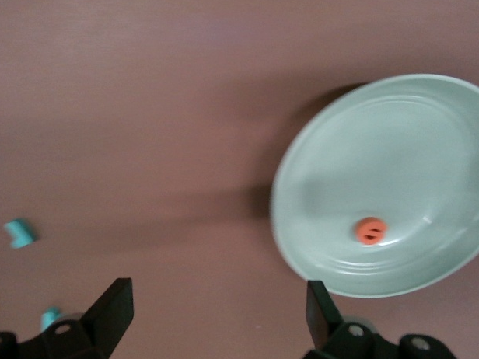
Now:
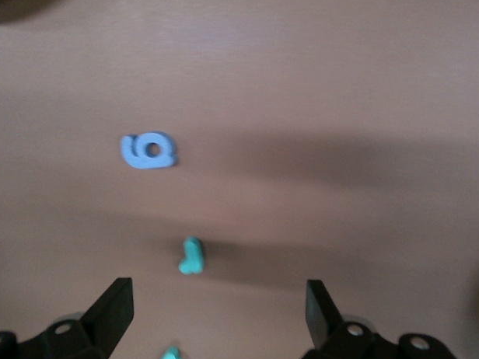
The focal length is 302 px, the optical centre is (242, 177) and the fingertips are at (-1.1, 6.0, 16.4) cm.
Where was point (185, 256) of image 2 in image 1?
[12, 235]
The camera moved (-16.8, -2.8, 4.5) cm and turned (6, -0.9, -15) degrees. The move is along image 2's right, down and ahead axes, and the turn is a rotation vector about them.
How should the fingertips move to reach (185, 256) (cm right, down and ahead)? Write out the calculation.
Same point in image 1: (12, 235)
Lens distortion: small
Corrected for the turn = (12, 235) rotated by (-6, 0.9, 15) degrees = (5, 205)
Disparity in x = 5 - 185 = -180 px
Pixels from centre = 5 - 242 = -237 px
Depth = (focal length * move right - pixels from centre * move ahead) / disparity = (302 * (-16.8) - (-237) * 4.5) / (-180) = (-5073.6 - (-1066.5)) / (-180) = -4007.1 / (-180) = 22.3 cm
Right of the camera = (x - centre x) * depth / focal length = (185 - 242) * 22.3 / 302 = -4.2 cm
Down from the camera = (y - centre y) * depth / focal length = (256 - 177) * 22.3 / 302 = 5.8 cm
From the fingertips = (right, down, depth) - fingertips = (-4.2, 5.8, 22.3) - (-1.1, 6.0, 16.4) = (-3.1, -0.2, 5.9) cm
Is that point where the fingertips would close? no
